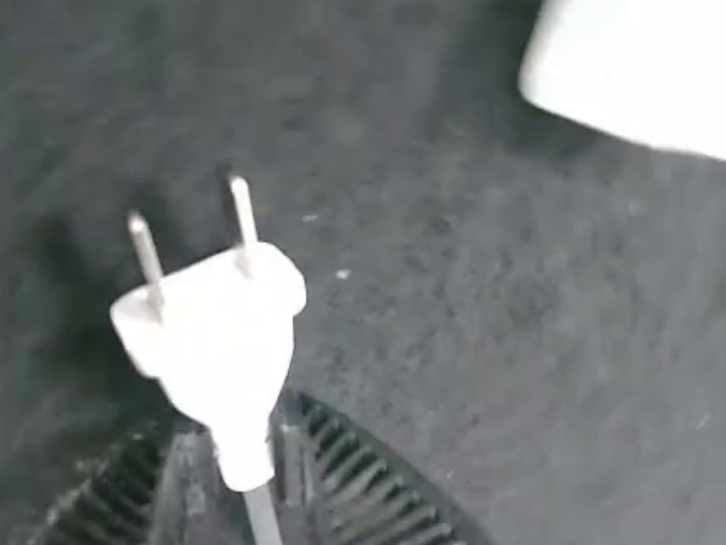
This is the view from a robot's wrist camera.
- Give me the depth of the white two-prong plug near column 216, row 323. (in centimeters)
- 10cm
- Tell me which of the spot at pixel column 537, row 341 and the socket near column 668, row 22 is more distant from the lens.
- the spot at pixel column 537, row 341
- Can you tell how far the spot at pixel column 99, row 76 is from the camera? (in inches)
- 3in
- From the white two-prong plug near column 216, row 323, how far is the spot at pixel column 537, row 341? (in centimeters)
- 7cm
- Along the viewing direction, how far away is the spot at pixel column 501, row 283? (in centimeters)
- 14cm
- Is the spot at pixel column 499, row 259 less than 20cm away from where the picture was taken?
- yes
